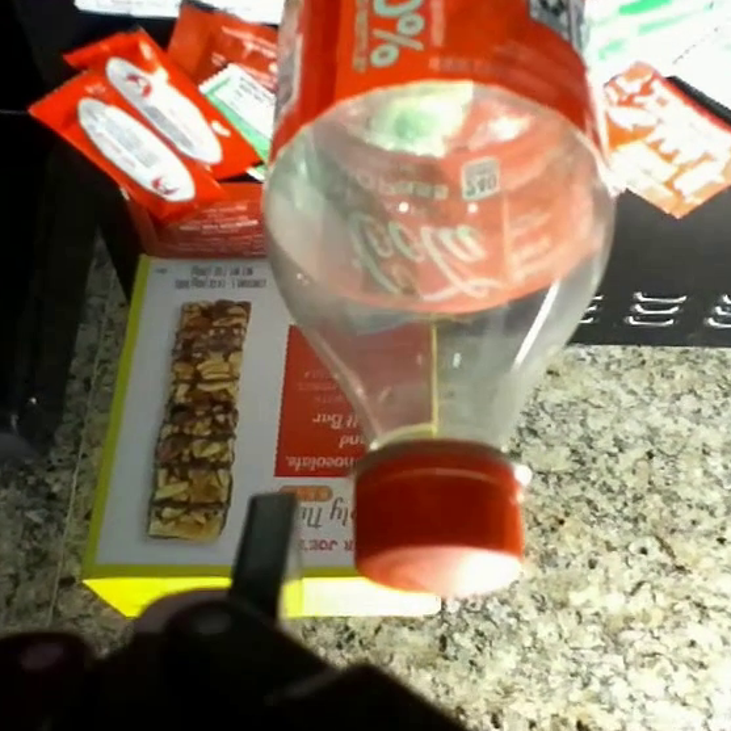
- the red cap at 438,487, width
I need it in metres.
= 0.028
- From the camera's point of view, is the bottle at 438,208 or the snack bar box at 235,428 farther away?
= snack bar box
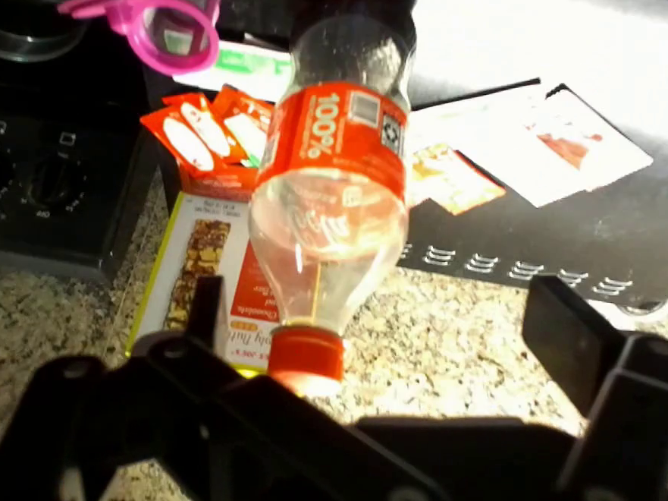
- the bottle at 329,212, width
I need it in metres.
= 0.065
